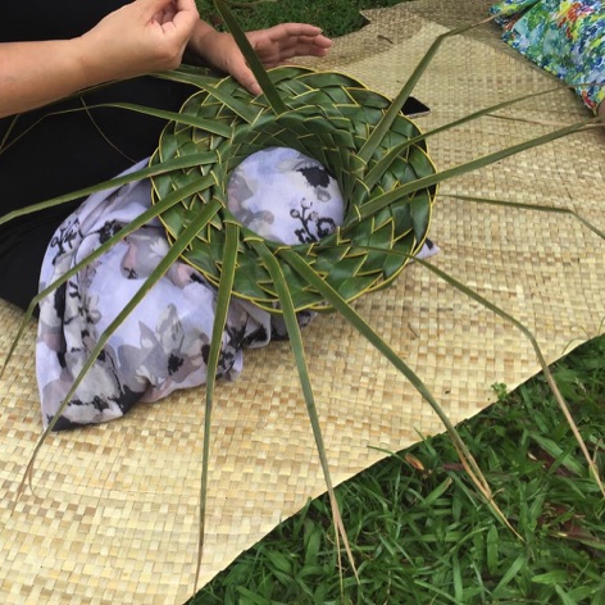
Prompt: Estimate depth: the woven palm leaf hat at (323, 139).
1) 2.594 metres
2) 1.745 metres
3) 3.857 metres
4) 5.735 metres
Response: 2)

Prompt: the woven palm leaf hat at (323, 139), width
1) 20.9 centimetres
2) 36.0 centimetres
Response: 2)

